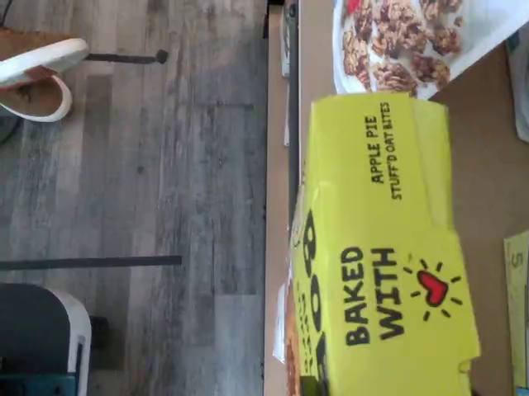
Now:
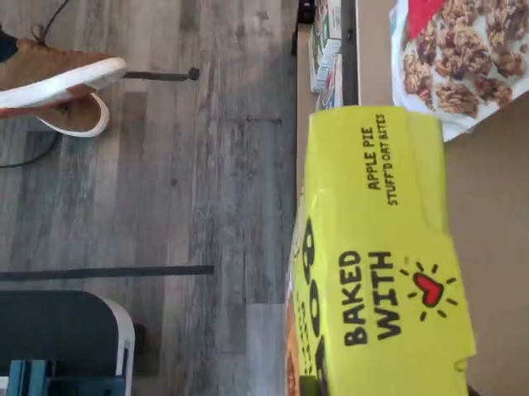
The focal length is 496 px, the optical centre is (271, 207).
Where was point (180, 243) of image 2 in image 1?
[147, 233]
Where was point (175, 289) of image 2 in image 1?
[141, 280]
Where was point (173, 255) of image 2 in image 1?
[139, 245]
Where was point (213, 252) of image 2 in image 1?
[181, 241]
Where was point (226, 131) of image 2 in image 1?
[196, 117]
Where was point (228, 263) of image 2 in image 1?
[196, 253]
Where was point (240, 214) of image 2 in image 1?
[210, 203]
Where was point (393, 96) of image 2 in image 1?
[334, 78]
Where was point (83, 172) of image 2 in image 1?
[45, 158]
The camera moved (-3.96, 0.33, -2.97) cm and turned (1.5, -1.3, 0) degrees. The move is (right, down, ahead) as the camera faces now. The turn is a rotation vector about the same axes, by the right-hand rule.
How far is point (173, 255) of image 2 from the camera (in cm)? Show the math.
Same point in image 1: (139, 245)
Lens distortion: small
Without the rotation = (139, 245) rotated by (-1.5, 1.3, 0) degrees = (151, 258)
Disparity in x = 151 − 173 = -22 px
Pixels from centre = 151 − 271 = -120 px
Depth = (focal length × move right − pixels from centre × move ahead) ÷ disparity = (496 × (-3.96) − (-120) × (-2.97)) ÷ (-22) = (-1964.16 − 356.4) ÷ (-22) = -2320.56 ÷ (-22) = 105.5 cm
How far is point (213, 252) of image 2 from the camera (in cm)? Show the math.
Same point in image 1: (181, 241)
Lens distortion: small
Without the rotation = (181, 241) rotated by (-1.5, 1.3, 0) degrees = (192, 254)
Disparity in x = 192 − 213 = -21 px
Pixels from centre = 192 − 271 = -79 px
Depth = (focal length × move right − pixels from centre × move ahead) ÷ disparity = (496 × (-3.96) − (-79) × (-2.97)) ÷ (-21) = (-1964.16 − 234.63) ÷ (-21) = -2198.79 ÷ (-21) = 104.7 cm
